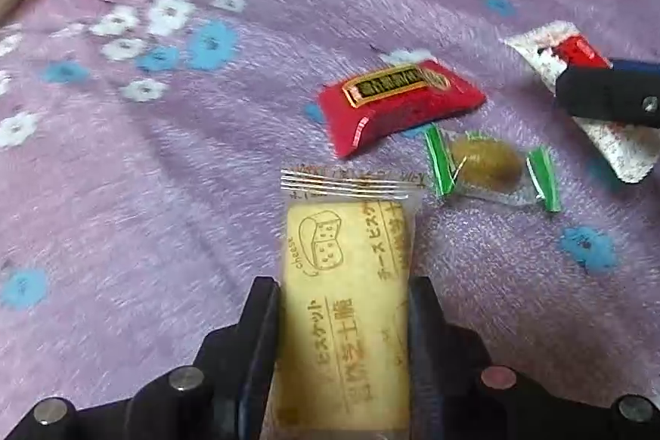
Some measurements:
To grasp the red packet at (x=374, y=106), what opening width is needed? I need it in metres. 0.026
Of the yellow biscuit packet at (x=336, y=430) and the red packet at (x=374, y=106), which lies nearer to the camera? yellow biscuit packet
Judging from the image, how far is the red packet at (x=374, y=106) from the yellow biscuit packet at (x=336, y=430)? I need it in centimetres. 11.5
